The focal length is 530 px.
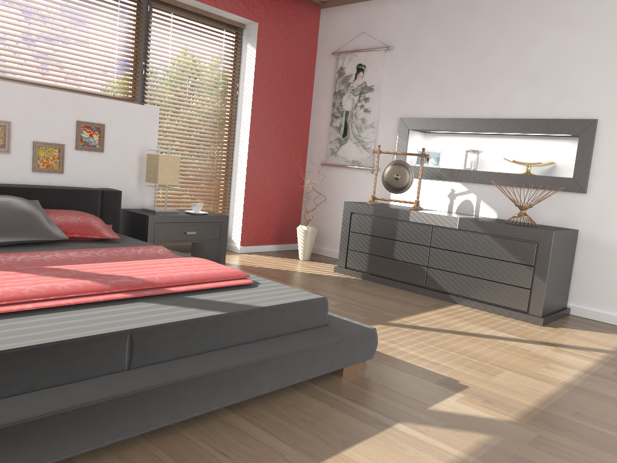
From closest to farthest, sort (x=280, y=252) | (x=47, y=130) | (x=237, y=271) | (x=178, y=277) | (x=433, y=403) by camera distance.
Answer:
1. (x=433, y=403)
2. (x=178, y=277)
3. (x=237, y=271)
4. (x=47, y=130)
5. (x=280, y=252)

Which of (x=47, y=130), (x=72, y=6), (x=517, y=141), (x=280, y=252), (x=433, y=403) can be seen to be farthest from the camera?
(x=280, y=252)

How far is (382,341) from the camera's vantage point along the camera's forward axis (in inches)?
109

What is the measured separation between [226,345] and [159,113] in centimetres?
271

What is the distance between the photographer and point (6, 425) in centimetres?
124

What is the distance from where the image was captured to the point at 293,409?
188 cm

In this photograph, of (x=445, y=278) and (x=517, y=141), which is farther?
(x=517, y=141)

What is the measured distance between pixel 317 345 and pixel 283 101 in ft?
11.7

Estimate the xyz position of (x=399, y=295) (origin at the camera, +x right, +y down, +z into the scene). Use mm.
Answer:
(662, 465, 3873)

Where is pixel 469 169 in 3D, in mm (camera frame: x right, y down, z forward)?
(1342, -514, 4450)

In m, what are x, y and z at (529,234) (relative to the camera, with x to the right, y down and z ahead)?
(1.42, 0.02, 3.45)

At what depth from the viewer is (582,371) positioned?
102 inches

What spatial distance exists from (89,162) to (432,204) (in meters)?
2.72

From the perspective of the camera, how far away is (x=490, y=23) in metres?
4.17

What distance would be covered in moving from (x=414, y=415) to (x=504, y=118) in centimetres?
289

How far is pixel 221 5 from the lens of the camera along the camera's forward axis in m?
4.49

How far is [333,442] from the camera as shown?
66.2 inches

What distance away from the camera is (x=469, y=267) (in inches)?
147

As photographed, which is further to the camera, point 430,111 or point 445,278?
point 430,111

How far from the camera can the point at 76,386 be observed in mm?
1476

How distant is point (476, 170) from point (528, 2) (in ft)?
4.21

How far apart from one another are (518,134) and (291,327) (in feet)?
9.61

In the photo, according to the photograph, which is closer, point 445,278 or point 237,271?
point 237,271
